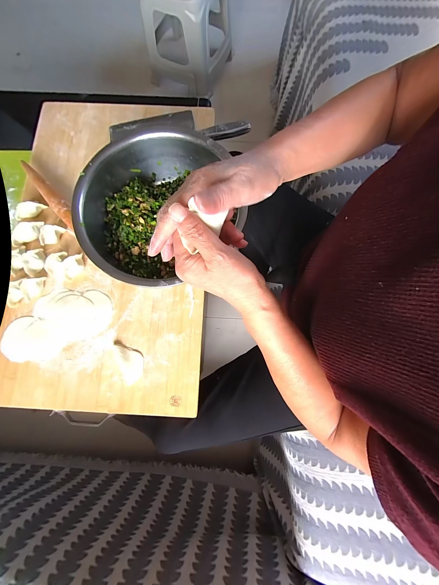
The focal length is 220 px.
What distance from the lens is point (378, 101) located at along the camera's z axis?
9.41 inches

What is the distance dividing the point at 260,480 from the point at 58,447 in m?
0.65

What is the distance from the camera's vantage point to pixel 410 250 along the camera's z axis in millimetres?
163

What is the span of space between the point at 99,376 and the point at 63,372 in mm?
67

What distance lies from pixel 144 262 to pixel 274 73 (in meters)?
1.14

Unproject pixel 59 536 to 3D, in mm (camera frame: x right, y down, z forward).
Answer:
(-316, 481, 433)

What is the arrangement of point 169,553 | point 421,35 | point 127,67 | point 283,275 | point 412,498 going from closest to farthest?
point 412,498, point 283,275, point 169,553, point 421,35, point 127,67

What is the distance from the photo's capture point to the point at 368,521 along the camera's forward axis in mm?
381

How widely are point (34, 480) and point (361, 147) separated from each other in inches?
39.68

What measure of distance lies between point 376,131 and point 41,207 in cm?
58.5

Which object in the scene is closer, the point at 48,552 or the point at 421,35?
the point at 48,552

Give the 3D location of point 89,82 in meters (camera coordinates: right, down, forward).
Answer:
(-0.717, -1.159, 1.213)

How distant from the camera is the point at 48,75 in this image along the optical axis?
3.887ft

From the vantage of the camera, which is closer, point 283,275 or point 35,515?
point 283,275

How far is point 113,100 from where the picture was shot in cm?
52.3

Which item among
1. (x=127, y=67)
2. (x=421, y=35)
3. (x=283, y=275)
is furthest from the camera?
(x=127, y=67)

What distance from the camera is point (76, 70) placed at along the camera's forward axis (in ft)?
3.88

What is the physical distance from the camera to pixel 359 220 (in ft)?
0.70

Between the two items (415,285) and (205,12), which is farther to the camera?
(205,12)

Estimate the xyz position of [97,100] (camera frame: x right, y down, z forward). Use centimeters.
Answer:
(-28.8, -45.3, 51.8)

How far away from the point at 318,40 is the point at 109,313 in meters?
0.90

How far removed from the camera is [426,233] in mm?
155

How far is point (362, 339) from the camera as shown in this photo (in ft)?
0.60
